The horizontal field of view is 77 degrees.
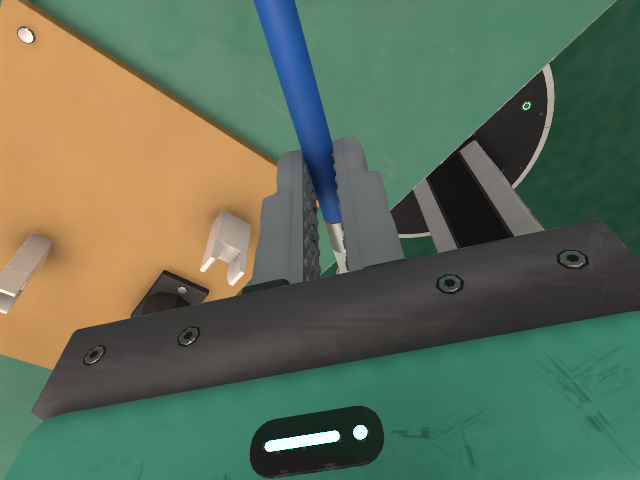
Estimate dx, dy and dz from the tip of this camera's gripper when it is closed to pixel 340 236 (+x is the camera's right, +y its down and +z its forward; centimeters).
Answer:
(0.7, 2.8, 1.1)

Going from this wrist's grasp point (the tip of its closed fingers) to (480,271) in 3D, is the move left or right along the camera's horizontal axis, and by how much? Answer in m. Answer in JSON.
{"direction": "right", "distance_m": 0.027}

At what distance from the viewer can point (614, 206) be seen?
4.604ft

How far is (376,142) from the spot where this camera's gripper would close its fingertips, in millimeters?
135

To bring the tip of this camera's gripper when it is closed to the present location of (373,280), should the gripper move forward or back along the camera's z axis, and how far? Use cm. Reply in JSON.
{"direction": "back", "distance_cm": 8.5}

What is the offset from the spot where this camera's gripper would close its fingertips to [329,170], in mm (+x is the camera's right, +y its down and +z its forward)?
(2, 3, -9)

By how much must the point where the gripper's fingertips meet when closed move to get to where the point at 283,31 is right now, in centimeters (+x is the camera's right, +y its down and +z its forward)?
(-1.2, -3.3, -4.0)

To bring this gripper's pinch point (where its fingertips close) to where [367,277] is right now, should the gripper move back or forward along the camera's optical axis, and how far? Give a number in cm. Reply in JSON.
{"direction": "back", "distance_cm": 8.4}

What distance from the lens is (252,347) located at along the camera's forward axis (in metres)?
0.072

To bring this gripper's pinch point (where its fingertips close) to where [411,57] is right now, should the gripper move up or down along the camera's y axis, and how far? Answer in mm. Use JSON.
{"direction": "up", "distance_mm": 83}

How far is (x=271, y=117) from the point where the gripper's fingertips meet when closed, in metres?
0.125

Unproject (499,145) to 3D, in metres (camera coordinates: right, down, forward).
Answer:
(0.417, -0.220, 0.933)

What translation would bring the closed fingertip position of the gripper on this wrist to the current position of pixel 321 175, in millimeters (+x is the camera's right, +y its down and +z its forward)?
(-1, 5, -8)

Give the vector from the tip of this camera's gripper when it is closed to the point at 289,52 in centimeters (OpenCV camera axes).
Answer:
(-1.1, -2.9, -3.7)

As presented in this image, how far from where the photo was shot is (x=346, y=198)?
0.123 meters

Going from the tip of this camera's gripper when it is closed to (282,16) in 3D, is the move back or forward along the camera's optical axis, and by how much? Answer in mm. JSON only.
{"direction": "back", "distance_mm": 43}

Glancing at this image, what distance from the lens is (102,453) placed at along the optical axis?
0.063m

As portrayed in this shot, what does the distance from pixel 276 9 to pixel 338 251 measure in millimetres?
98
